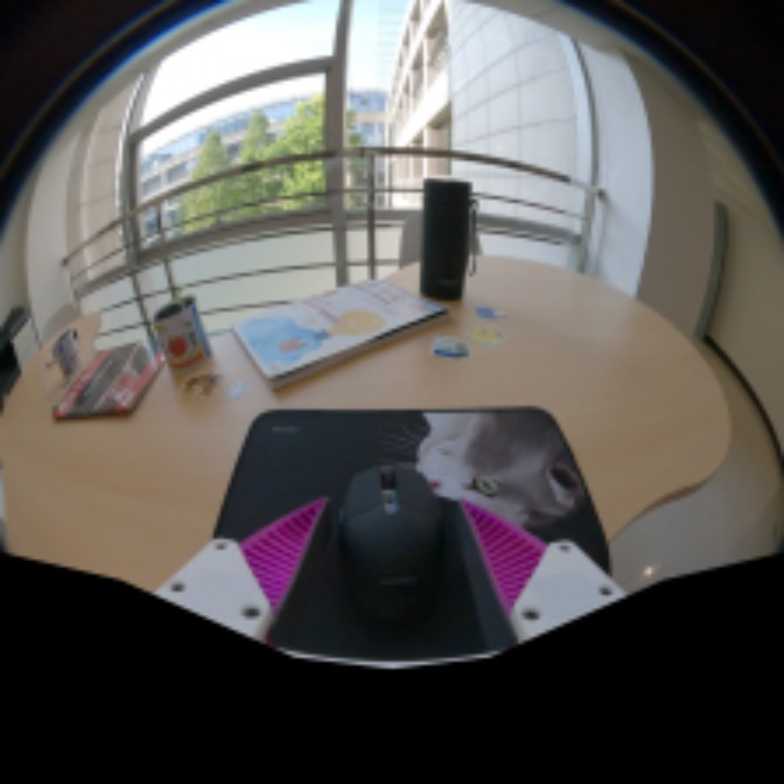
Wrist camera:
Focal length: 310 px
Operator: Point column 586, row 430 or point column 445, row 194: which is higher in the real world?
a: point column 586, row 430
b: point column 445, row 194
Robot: b
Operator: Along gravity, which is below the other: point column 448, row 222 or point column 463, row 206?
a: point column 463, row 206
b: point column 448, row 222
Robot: b
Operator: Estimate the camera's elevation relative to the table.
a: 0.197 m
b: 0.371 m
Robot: a
